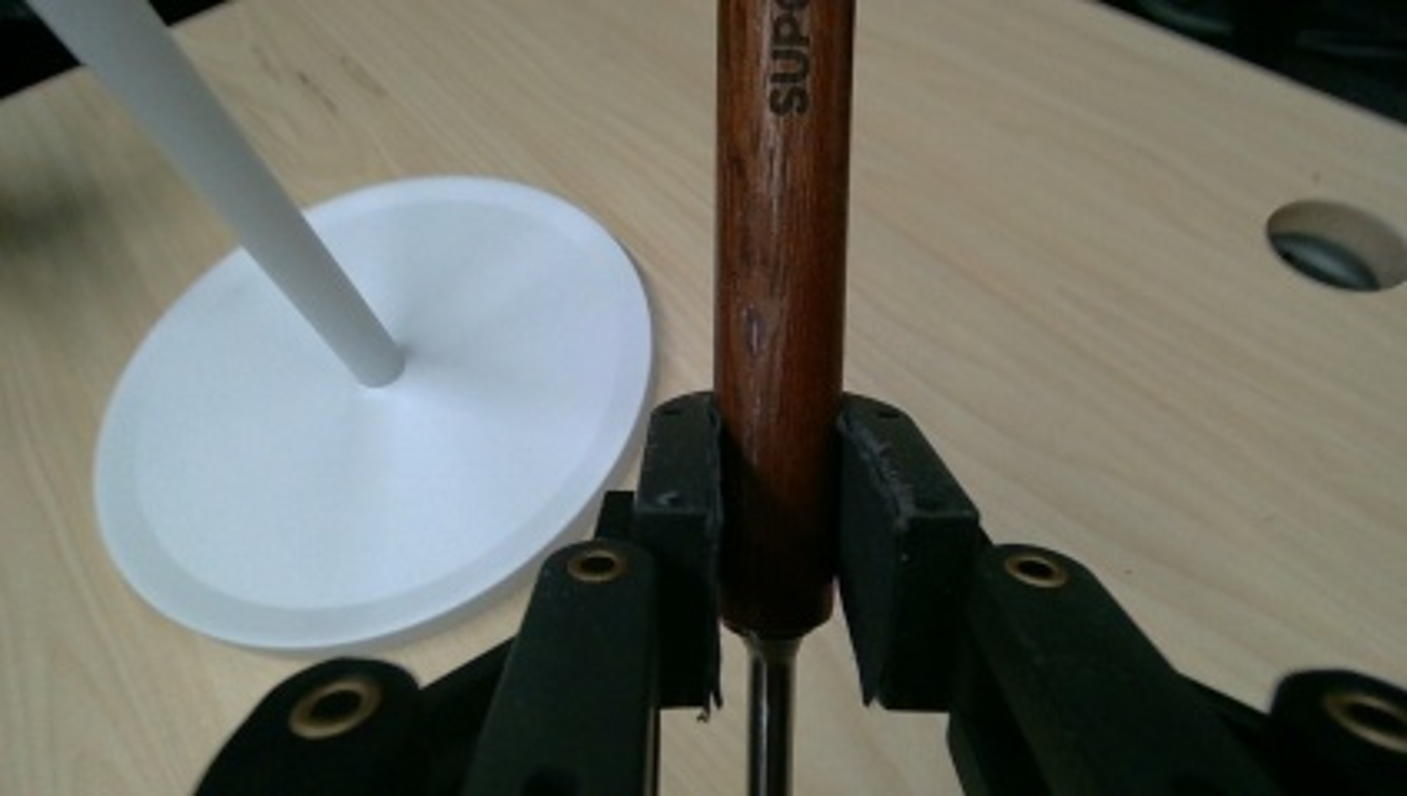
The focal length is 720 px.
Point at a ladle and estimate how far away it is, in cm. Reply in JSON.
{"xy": [774, 250], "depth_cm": 8.5}
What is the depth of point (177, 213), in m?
0.351
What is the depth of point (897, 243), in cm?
30.0
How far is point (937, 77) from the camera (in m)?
0.358
